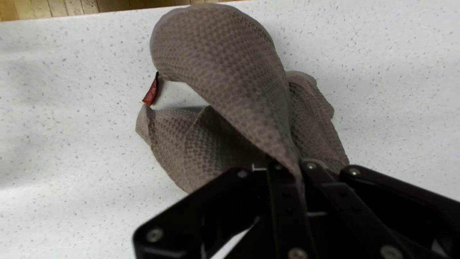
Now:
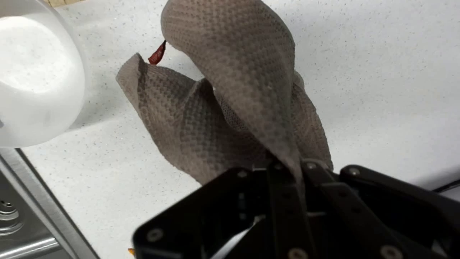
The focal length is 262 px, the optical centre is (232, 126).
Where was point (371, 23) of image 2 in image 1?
[411, 102]
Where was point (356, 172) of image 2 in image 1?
on the gripper
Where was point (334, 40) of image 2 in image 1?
[358, 117]
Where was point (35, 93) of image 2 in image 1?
out of view
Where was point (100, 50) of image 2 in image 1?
[25, 91]
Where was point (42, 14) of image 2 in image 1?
out of view
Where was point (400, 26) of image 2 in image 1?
[449, 110]
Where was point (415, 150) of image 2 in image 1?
out of view
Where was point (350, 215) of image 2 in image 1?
on the gripper
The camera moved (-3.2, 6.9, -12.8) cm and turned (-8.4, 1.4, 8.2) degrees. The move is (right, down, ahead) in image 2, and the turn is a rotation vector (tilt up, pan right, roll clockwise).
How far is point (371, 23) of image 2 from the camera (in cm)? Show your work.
In image 1: (411, 102)
Lens distortion: small
With the camera's turn undone = (411, 102) rotated by (8.4, -1.4, -8.2) degrees = (399, 38)
Parallax in x = 399 - 371 = 28 px
Pixels from centre = 399 - 232 = 167 px
Depth = (focal length * move right - pixels from centre * move ahead) / parallax = (262 * (-3.2) - 167 * (-12.8)) / 28 = (-838.4 - (-2137.6)) / 28 = 1299.2 / 28 = 46.4 cm
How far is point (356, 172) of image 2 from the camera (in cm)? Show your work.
In image 1: it moves with the camera, so can't triangulate
Depth by eye ~ 12.0 cm
